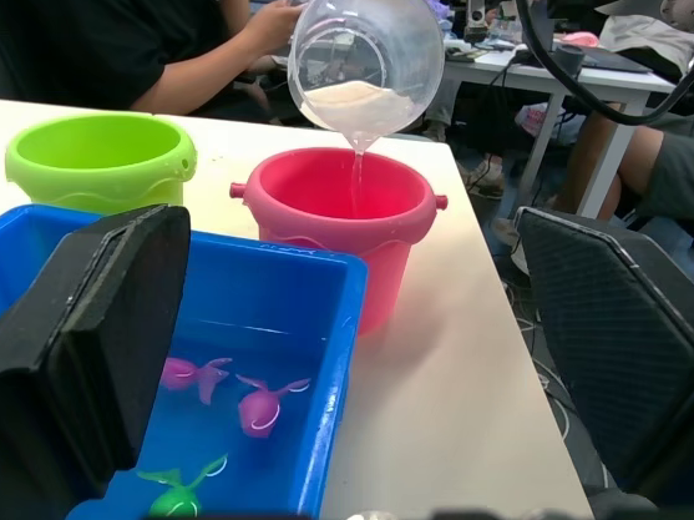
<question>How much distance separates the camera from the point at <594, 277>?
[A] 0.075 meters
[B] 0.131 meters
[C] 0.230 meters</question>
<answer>A</answer>
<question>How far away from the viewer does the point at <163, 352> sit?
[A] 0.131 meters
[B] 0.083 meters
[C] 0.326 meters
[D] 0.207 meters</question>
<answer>B</answer>
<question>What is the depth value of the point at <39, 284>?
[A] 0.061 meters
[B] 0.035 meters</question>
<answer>A</answer>
